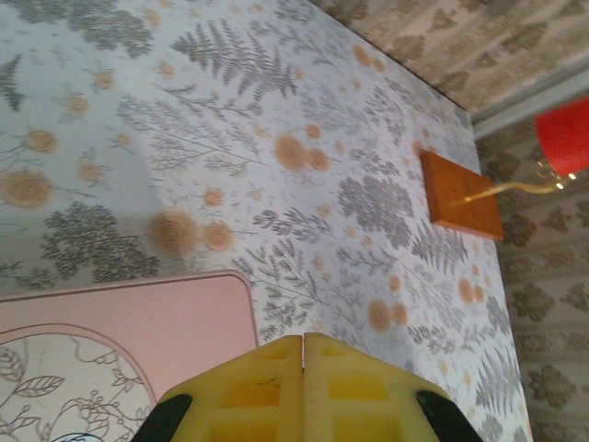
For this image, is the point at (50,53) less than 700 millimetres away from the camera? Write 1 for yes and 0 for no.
1
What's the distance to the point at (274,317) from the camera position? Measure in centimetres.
34.3 centimetres
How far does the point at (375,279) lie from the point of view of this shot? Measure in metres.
0.445 metres
